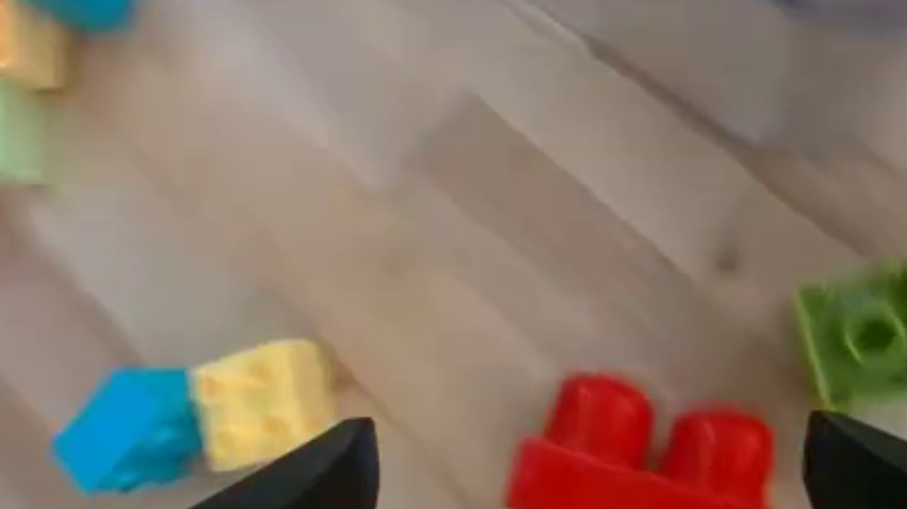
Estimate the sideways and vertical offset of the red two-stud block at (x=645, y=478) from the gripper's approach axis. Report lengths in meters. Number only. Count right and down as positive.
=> 0.014, 0.036
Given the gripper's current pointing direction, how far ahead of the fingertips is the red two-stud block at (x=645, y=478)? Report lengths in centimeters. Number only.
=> 5.3
